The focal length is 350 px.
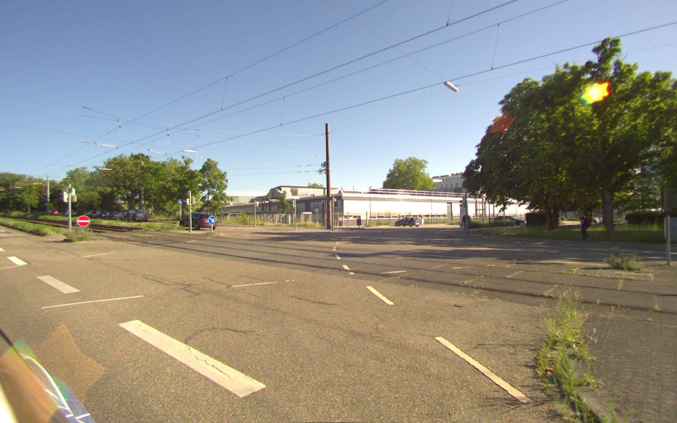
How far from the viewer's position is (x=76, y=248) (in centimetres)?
1694

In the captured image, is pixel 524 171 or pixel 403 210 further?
pixel 403 210

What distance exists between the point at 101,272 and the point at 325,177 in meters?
28.8

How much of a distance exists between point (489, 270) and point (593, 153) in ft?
54.2

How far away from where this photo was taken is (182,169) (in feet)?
191

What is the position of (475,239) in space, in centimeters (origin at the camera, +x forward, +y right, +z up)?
(2550, 1029, -206)

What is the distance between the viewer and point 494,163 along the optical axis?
27.5m

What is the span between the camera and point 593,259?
1176 centimetres

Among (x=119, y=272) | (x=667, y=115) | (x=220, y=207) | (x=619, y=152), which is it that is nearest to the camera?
(x=119, y=272)

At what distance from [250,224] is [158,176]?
108 ft

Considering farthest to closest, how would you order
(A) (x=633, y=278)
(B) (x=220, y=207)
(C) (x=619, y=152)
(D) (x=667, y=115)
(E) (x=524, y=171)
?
(B) (x=220, y=207)
(E) (x=524, y=171)
(C) (x=619, y=152)
(D) (x=667, y=115)
(A) (x=633, y=278)

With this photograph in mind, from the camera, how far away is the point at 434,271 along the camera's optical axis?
931 cm

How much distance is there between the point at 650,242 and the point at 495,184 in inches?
523

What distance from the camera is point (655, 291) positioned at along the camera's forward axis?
21.6 feet

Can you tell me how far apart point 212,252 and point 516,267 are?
11293mm

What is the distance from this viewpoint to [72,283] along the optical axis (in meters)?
8.04

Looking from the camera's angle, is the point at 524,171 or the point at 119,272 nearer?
the point at 119,272

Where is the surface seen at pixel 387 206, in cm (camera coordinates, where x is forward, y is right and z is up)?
(6878, 1062, 65)

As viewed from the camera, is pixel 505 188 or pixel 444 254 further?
pixel 505 188

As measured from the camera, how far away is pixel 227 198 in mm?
58019

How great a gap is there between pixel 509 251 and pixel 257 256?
10.6 m

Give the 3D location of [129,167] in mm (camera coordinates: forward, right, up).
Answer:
(72211, -41839, 8535)

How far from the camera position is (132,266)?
35.4 ft
